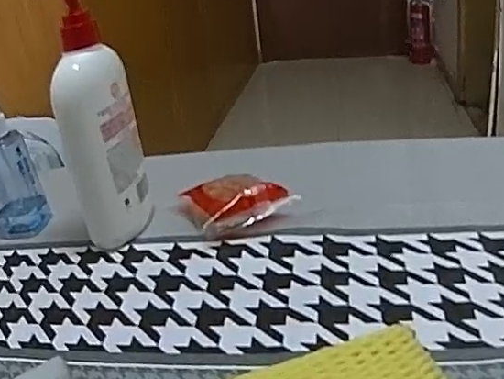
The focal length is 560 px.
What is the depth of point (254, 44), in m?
3.67
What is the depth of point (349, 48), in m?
3.69
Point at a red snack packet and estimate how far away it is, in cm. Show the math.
Pixel: (228, 204)
Edges: (191, 217), (283, 186)
Size in the image = √((283 − 191)² + (217 − 186)²) = 97 px
True size ≈ 7.3 cm
Depth = focal length × true size ÷ size in the image = 560 × 7.3 ÷ 97 = 42.1 cm
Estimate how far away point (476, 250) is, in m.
0.36
